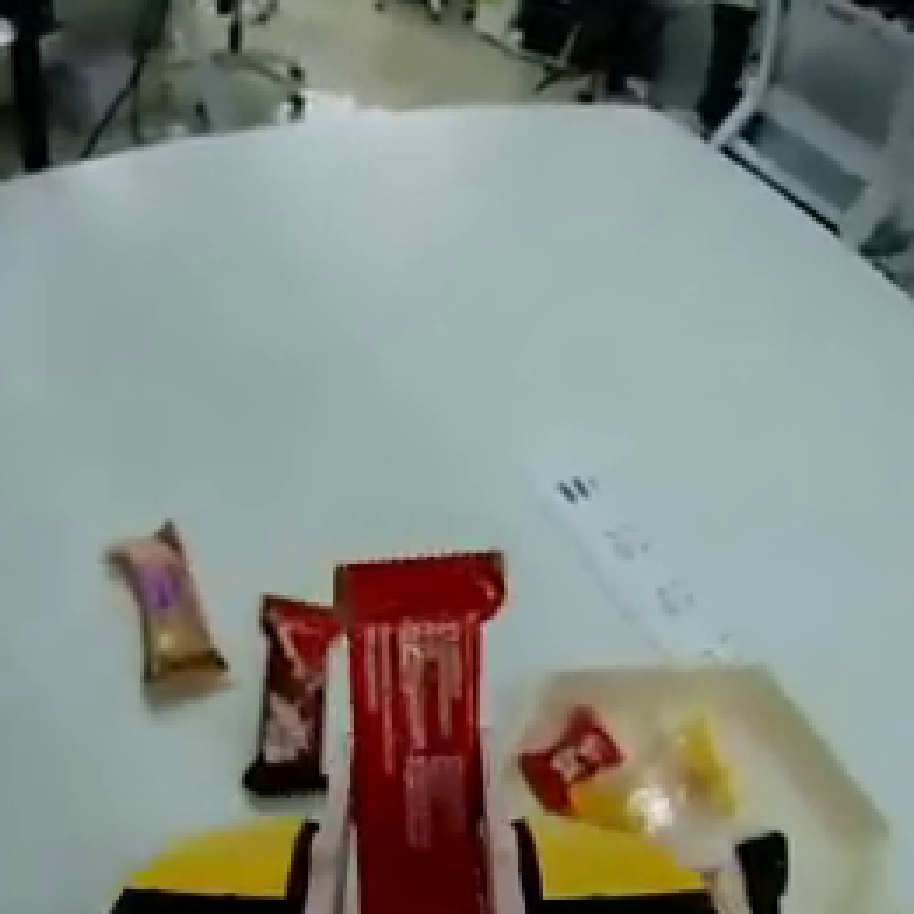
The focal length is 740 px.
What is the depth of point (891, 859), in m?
0.262
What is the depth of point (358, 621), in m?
0.148
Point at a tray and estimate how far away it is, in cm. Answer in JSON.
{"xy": [824, 821], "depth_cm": 28.8}
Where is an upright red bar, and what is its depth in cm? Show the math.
Pixel: (418, 751)
Opposite edges: (351, 758), (481, 758)
Apparent size = 481 - 351 = 130 px
True size ≈ 2.5 cm
Depth = focal length * true size / apparent size = 740 * 2.5 / 130 = 14.2 cm
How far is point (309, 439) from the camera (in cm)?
40.7
